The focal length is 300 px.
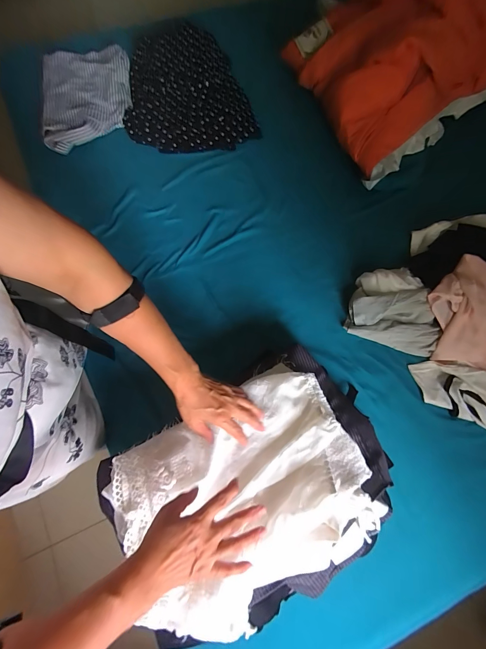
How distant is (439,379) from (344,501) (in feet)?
1.375

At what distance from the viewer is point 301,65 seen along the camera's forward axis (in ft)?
3.009

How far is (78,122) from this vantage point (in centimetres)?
84.1

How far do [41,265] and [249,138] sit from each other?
0.830 m

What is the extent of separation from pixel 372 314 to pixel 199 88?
826mm

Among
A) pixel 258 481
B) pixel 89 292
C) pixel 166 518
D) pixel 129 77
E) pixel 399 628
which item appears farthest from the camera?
pixel 129 77

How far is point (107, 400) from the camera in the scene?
2.216 feet

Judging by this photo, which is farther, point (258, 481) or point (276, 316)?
point (276, 316)

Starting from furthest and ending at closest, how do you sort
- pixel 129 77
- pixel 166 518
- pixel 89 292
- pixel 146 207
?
1. pixel 129 77
2. pixel 146 207
3. pixel 166 518
4. pixel 89 292

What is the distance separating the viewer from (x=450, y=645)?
98.4cm

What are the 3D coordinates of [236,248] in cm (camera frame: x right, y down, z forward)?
(-1.8, -20.0, 79.7)

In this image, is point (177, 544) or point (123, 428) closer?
point (177, 544)

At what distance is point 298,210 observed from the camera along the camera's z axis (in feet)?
2.762

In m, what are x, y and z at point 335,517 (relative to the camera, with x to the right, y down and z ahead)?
(0.142, 0.297, 0.462)

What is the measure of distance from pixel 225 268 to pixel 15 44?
111.6 cm

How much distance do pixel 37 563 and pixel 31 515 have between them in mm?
147

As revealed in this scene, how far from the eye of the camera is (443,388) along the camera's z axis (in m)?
0.696

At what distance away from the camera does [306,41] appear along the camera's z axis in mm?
914

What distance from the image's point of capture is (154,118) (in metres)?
0.858

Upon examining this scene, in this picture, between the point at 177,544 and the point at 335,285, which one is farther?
the point at 335,285

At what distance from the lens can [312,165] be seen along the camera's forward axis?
2.954 feet

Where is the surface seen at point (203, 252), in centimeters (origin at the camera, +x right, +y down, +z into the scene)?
(-10.2, -18.8, 78.8)

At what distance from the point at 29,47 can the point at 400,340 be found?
1469 millimetres
